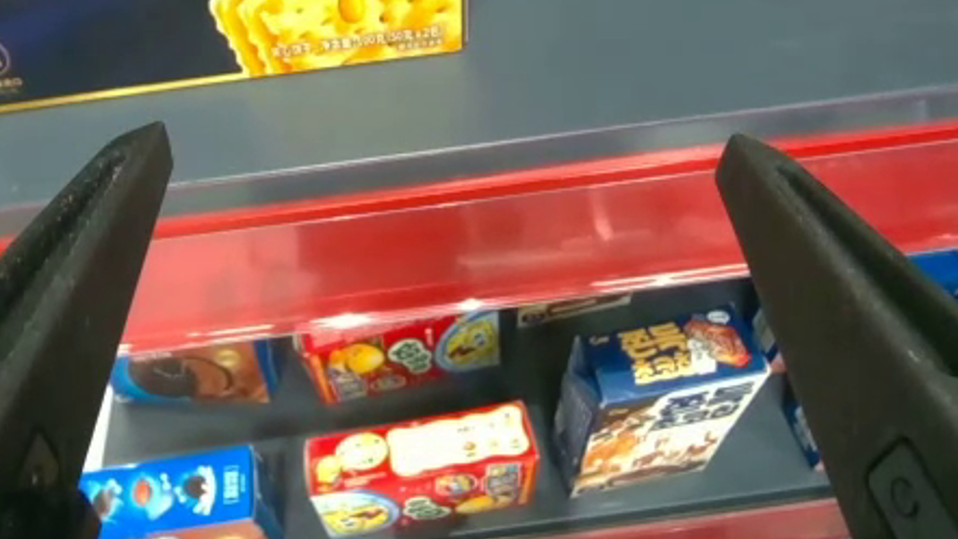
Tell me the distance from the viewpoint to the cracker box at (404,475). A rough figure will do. 17 inches
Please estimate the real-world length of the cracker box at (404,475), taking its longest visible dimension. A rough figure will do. 6 inches
